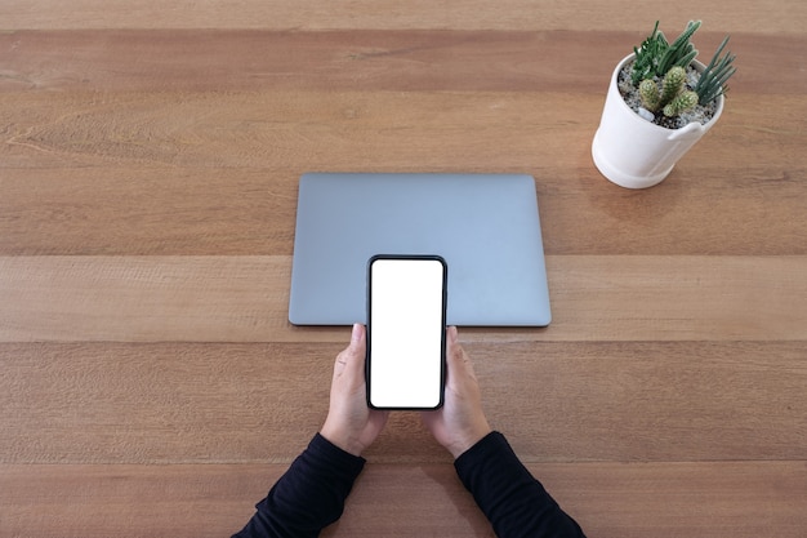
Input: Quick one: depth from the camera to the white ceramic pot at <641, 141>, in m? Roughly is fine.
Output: About 0.81 metres.
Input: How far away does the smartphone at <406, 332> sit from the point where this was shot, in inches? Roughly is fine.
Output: About 29 inches.
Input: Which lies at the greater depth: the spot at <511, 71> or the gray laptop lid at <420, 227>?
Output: The spot at <511, 71>.
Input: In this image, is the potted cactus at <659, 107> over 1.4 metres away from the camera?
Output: No.
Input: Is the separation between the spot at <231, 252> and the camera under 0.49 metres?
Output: No.
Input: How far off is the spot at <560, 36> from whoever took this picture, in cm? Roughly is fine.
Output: About 99 centimetres.
